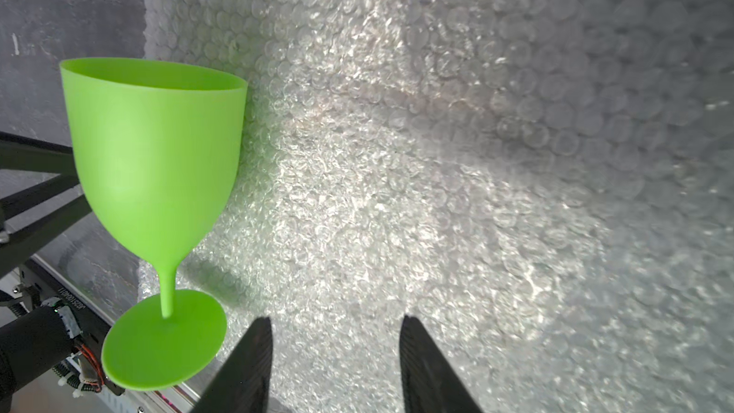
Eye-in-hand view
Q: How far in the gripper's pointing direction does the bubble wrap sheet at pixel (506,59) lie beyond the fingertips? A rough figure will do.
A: roughly 8 cm
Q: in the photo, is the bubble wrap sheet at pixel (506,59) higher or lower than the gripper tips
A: higher
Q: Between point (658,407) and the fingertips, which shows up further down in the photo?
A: point (658,407)
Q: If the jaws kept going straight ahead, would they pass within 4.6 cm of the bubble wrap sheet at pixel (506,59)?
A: no
